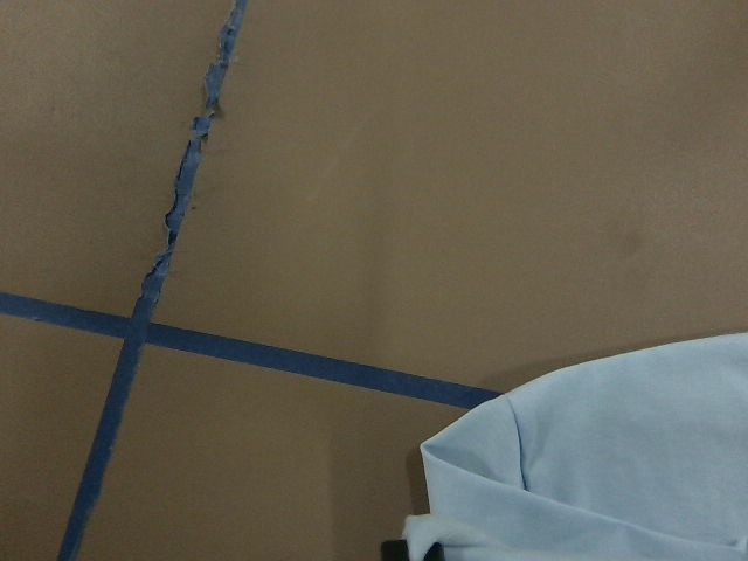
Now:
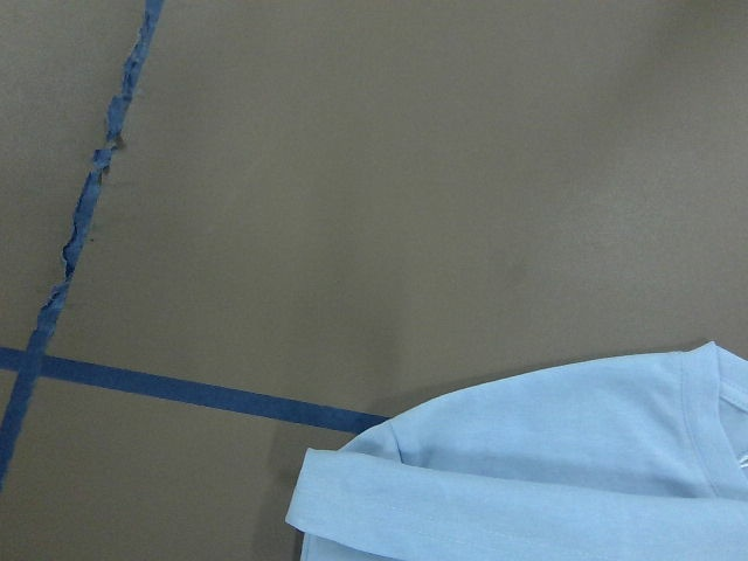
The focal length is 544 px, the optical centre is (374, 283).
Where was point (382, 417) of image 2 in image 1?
[495, 392]
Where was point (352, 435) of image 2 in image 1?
[464, 409]
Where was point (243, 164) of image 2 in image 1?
[343, 131]
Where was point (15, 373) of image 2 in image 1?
[121, 340]
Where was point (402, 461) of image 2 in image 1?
[520, 437]
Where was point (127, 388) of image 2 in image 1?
[233, 357]
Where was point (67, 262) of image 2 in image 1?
[169, 229]
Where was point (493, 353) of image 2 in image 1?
[609, 328]
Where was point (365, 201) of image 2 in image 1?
[469, 169]
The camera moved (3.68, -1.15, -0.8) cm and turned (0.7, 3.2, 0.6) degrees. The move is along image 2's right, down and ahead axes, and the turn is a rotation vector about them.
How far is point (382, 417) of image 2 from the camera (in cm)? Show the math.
In image 1: (495, 392)
Lens distortion: small
Without the rotation = (495, 392) rotated by (-0.7, -3.2, -0.6) degrees = (465, 397)
Disparity in x = 465 - 382 = 83 px
Pixels from centre = 465 - 374 = 91 px
Depth = (focal length * move right - pixels from centre * move ahead) / disparity = (544 * 3.68 - 91 * (-0.8)) / 83 = (2001.92 - (-72.8)) / 83 = 2074.72 / 83 = 25.0 cm
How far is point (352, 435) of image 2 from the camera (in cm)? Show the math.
In image 1: (464, 409)
Lens distortion: small
Without the rotation = (464, 409) rotated by (-0.7, -3.2, -0.6) degrees = (435, 414)
Disparity in x = 435 - 352 = 83 px
Pixels from centre = 435 - 374 = 61 px
Depth = (focal length * move right - pixels from centre * move ahead) / disparity = (544 * 3.68 - 61 * (-0.8)) / 83 = (2001.92 - (-48.8)) / 83 = 2050.72 / 83 = 24.7 cm
